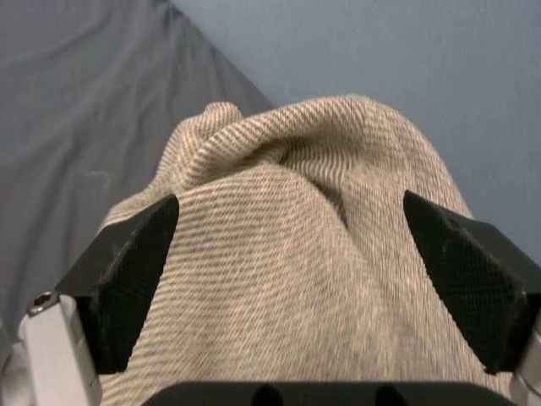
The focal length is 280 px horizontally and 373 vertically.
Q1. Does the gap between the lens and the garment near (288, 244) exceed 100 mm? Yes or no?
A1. yes

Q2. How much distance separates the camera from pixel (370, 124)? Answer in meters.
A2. 0.215

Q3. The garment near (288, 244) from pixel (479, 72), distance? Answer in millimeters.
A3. 271

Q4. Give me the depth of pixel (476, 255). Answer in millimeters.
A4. 83

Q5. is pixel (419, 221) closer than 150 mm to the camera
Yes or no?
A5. yes

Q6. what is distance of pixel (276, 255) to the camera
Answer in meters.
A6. 0.209

